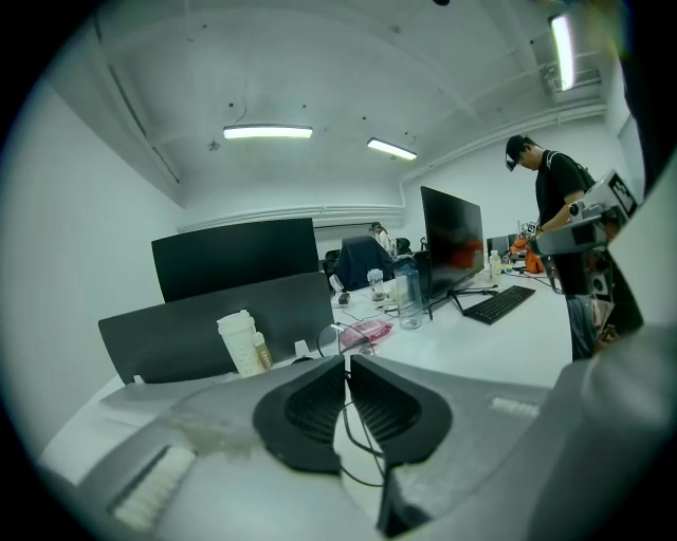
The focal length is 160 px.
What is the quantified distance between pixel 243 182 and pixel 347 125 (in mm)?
2198

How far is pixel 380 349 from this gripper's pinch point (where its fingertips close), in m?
0.395

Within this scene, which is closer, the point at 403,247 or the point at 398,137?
the point at 403,247

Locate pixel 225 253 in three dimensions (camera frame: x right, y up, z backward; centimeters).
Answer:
(-40.2, 7.1, -47.8)

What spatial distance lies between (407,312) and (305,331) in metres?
0.346

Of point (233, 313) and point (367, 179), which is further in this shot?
point (367, 179)

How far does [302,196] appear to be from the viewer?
3.015 metres

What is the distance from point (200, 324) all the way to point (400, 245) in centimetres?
212.9

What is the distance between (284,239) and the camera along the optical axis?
0.576m

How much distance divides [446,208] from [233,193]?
343.7cm

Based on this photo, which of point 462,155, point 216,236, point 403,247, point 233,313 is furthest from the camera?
point 462,155

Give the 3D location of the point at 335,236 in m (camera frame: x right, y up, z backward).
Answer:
(-0.154, 0.885, -3.704)

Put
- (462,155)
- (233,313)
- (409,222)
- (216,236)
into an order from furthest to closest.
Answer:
(409,222)
(462,155)
(216,236)
(233,313)

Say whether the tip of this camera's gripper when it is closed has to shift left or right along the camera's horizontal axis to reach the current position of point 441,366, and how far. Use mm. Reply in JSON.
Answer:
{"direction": "right", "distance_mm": 231}

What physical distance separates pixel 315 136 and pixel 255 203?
5.509 ft

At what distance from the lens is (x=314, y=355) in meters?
0.463

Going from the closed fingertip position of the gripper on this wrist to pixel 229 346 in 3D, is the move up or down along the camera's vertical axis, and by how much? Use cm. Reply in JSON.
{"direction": "down", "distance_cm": 11.4}

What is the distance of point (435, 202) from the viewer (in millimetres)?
461

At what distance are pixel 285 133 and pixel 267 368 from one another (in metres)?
2.561

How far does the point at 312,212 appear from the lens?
10.076 ft

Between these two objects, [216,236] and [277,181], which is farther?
[277,181]

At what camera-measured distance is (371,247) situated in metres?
1.370

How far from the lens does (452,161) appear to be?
8.709ft

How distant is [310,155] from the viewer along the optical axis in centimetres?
282.7

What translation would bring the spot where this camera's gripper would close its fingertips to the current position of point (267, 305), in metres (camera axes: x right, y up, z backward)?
(-0.216, -0.036, -0.302)

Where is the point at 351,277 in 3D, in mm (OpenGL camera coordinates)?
(74, -31, -1258)

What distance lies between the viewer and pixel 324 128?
7.216 ft
